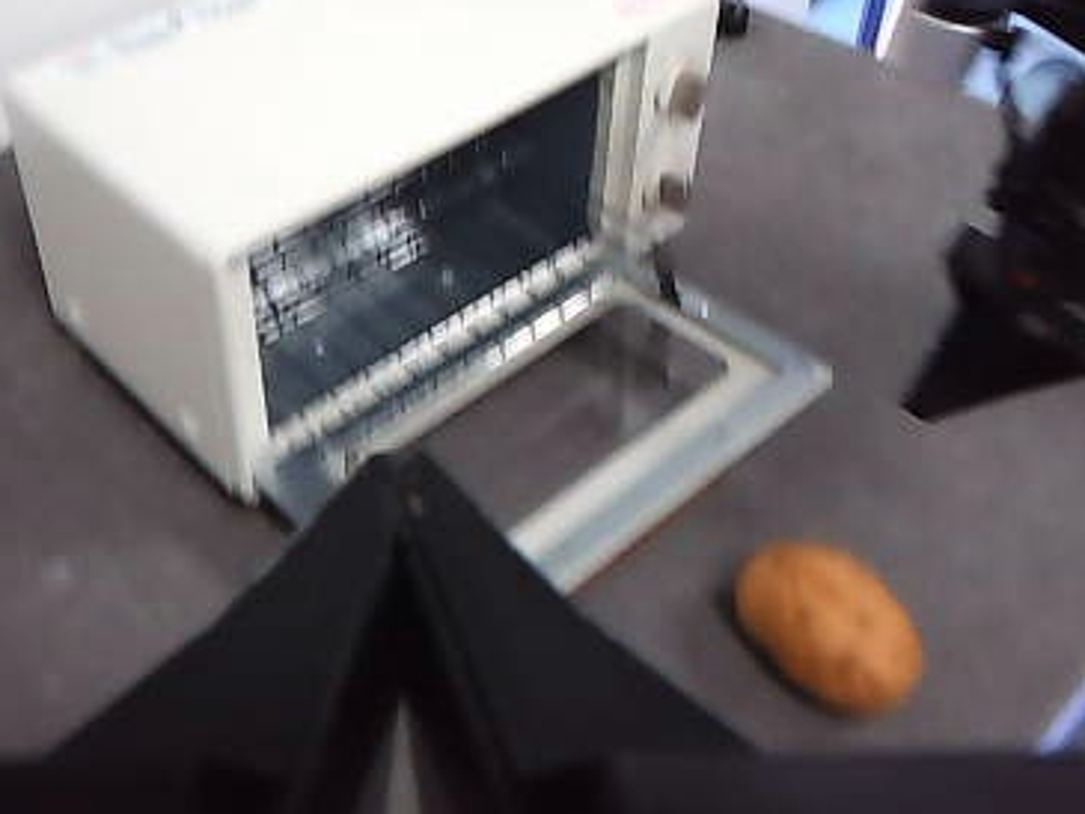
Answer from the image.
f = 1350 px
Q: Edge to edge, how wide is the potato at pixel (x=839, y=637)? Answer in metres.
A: Somewhere near 0.063 metres.
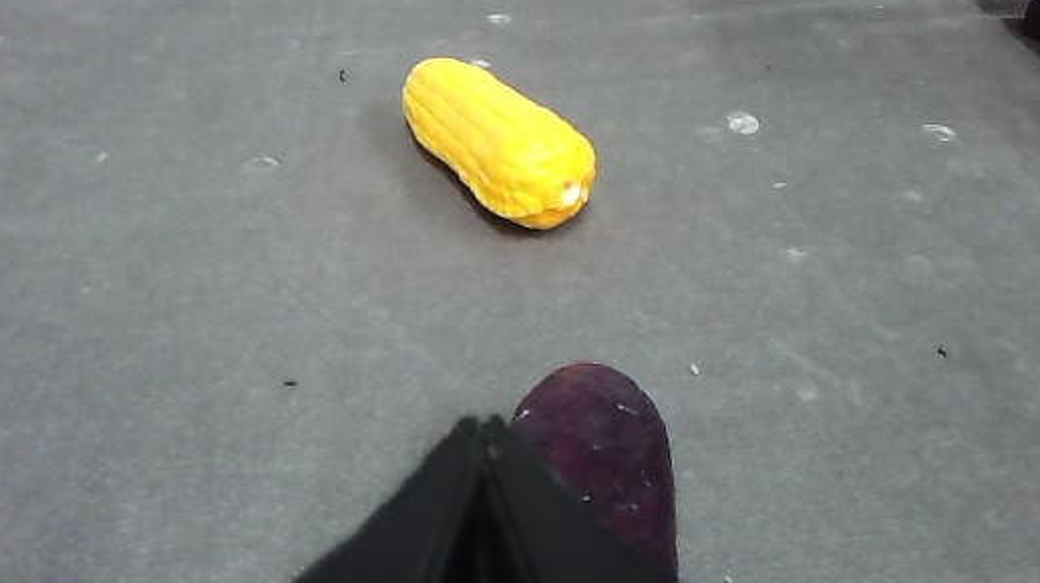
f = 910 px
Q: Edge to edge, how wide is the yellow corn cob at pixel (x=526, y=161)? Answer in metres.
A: Somewhere near 0.045 metres.
